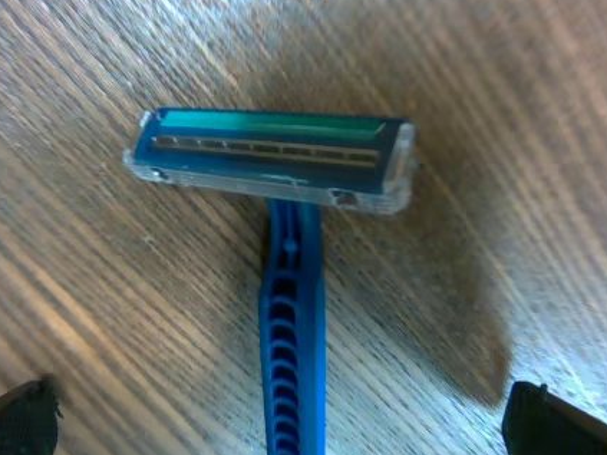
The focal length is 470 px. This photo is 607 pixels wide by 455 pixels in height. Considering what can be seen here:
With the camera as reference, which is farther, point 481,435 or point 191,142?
point 481,435

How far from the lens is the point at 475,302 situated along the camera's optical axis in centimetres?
9.3

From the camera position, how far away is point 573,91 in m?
0.080

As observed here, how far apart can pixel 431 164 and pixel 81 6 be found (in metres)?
0.063

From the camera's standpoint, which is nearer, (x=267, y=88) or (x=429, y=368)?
(x=267, y=88)

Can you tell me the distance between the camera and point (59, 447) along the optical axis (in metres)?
0.103

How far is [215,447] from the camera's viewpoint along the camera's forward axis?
104mm

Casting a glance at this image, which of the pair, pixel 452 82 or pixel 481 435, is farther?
pixel 481 435

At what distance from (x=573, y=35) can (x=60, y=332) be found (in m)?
0.108

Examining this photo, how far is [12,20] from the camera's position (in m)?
0.072

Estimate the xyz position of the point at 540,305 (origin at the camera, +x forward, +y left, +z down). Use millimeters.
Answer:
(94, -47, 15)

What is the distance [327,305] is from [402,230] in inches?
0.81

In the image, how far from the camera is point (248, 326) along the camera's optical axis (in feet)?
0.305

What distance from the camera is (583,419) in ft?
0.246

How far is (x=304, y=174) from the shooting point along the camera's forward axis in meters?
0.062

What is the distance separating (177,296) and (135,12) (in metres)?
0.051

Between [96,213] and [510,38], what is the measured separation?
0.252ft

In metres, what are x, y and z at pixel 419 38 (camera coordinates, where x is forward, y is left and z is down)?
(0.076, -0.018, -0.030)

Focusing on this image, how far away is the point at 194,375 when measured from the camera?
97mm

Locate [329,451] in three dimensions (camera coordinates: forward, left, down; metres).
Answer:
(0.105, -0.006, 0.051)

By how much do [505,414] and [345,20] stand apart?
8.3 centimetres
